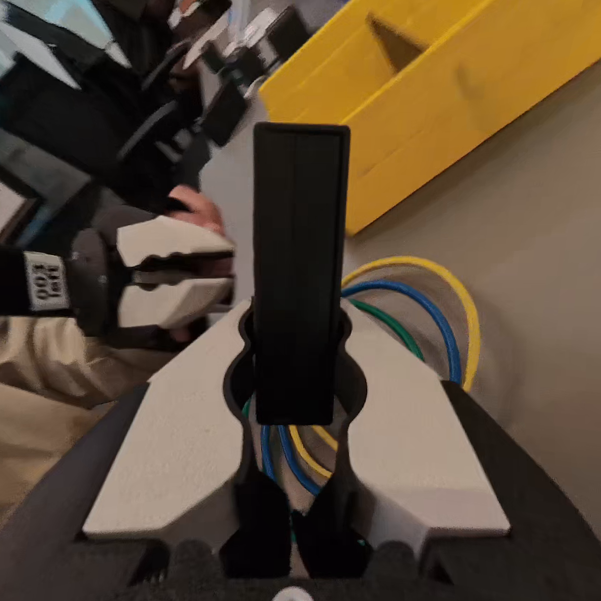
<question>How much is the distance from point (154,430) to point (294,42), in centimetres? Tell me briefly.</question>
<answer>Around 93.1 centimetres, point to point.</answer>
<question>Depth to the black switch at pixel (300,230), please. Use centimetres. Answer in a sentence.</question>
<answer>I'd estimate 10.6 centimetres.</answer>
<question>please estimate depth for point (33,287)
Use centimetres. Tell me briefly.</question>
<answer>26.2 centimetres from the camera.</answer>
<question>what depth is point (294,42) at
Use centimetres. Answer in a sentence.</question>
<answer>Its depth is about 84.3 centimetres.</answer>
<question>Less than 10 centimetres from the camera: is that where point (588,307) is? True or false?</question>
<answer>False.</answer>
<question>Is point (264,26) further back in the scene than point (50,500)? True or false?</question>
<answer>True.</answer>
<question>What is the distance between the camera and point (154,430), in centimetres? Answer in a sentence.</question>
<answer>It's roughly 7.8 centimetres from the lens.</answer>
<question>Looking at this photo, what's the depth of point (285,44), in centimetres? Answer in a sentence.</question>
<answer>The depth is 84.2 centimetres.</answer>
